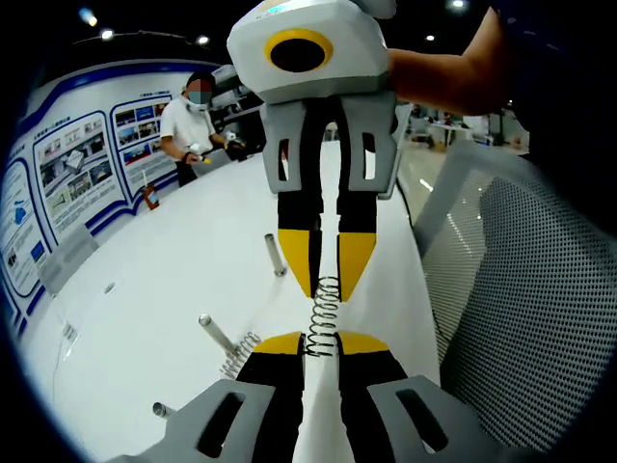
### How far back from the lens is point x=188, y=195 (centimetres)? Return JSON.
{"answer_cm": 78.8}

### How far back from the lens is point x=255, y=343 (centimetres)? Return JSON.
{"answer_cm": 17.7}

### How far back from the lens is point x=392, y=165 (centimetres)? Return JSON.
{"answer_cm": 9.8}

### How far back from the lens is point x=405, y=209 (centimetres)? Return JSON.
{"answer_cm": 36.6}

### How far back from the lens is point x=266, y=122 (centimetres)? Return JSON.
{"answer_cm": 11.1}

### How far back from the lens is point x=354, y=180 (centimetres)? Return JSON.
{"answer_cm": 10.4}

